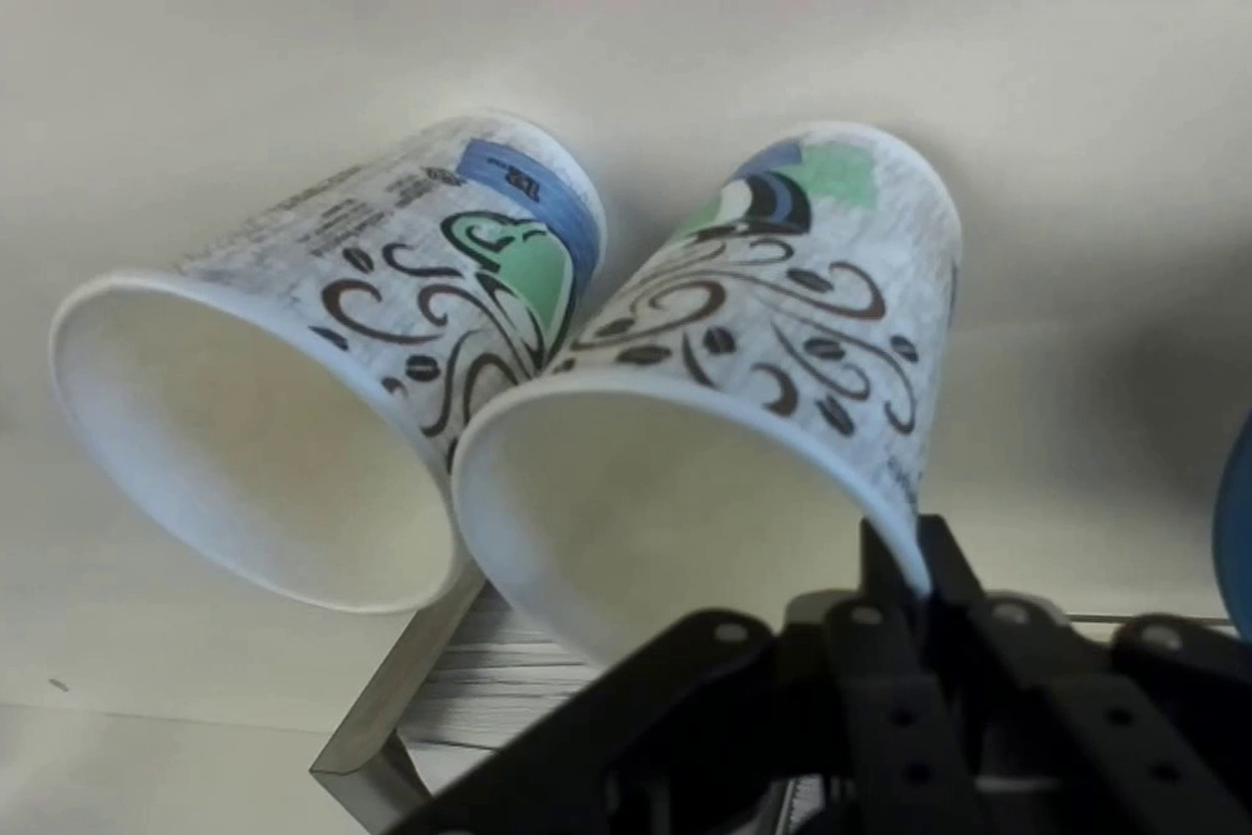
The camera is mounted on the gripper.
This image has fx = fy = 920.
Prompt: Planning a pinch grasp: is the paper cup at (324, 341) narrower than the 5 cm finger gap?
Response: no

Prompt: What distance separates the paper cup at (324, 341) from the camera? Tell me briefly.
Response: It's about 16.2 cm away.

